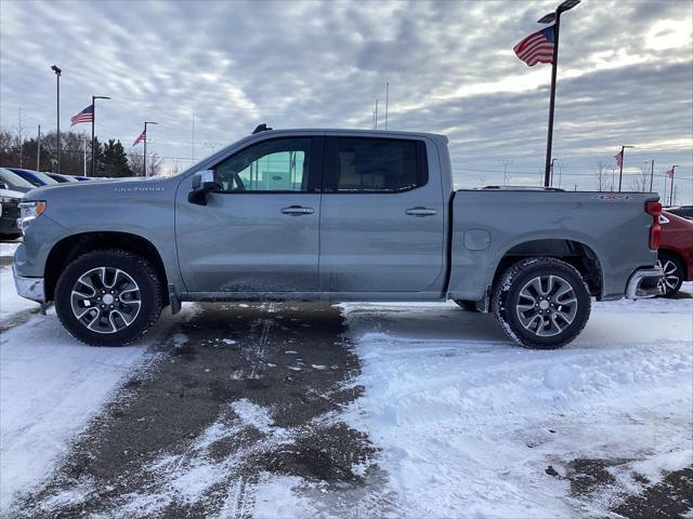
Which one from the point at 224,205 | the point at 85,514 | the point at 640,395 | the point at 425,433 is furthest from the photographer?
the point at 224,205

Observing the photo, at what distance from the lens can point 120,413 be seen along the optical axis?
3.55 metres

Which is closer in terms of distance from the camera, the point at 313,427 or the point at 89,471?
the point at 89,471

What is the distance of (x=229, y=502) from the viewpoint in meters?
2.55

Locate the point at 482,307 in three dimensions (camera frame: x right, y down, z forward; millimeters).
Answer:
(1333, 473, 5199)

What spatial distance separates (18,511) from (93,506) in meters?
0.33

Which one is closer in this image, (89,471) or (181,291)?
(89,471)

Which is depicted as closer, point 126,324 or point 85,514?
point 85,514

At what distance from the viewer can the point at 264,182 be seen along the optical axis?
196 inches

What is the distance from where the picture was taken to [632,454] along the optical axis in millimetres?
3139

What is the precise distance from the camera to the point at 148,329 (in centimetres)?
505

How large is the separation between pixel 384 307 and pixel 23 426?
4.40 m

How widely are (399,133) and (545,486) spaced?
3463mm

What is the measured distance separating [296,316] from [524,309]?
104 inches

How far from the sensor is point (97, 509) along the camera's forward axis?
2480 millimetres

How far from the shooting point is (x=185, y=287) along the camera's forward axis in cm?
498

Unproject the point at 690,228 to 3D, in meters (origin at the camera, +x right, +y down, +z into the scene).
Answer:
(5.51, -0.49, 8.50)

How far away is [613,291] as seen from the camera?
5207 mm

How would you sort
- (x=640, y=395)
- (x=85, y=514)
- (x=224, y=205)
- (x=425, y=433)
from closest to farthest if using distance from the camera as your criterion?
(x=85, y=514) < (x=425, y=433) < (x=640, y=395) < (x=224, y=205)

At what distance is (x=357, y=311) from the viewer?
6.63m

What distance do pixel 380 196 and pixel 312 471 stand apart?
2.80 metres

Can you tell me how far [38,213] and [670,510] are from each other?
519 centimetres

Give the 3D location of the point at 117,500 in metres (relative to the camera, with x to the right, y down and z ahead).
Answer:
(-1.11, 1.16, 2.56)
